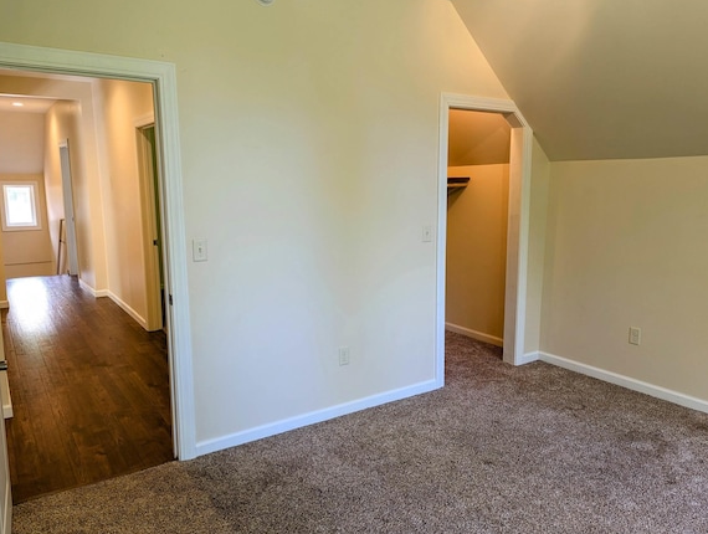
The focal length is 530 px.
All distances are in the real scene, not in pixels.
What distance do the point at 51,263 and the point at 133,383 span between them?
25.5ft

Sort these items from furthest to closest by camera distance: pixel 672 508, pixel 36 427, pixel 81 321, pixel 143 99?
pixel 81 321 > pixel 143 99 > pixel 36 427 > pixel 672 508

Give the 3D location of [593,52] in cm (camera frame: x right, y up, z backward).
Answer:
(142, 127, -311)

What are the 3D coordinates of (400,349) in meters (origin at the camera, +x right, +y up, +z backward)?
(0.33, -0.58, -3.70)

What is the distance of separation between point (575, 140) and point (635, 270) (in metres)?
1.03

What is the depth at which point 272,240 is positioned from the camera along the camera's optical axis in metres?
3.07

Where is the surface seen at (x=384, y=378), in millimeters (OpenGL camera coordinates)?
(211, -768, -3650)

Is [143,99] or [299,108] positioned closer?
[299,108]

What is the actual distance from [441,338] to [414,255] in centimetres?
68

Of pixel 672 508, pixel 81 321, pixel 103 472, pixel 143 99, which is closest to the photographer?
pixel 672 508

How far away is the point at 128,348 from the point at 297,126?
3029 mm

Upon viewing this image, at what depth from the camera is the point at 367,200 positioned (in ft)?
11.1

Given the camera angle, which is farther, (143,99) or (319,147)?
(143,99)

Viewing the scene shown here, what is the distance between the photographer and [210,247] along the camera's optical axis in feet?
9.44

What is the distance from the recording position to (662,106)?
124 inches

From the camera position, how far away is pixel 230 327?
300cm

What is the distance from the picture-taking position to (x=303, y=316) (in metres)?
3.25

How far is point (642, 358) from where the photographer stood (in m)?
3.76

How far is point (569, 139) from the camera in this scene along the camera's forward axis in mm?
3893

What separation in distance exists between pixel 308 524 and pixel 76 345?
3.63 m

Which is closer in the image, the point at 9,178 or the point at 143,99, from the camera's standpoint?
the point at 143,99

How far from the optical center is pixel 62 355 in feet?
15.6

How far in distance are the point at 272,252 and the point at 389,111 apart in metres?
1.20
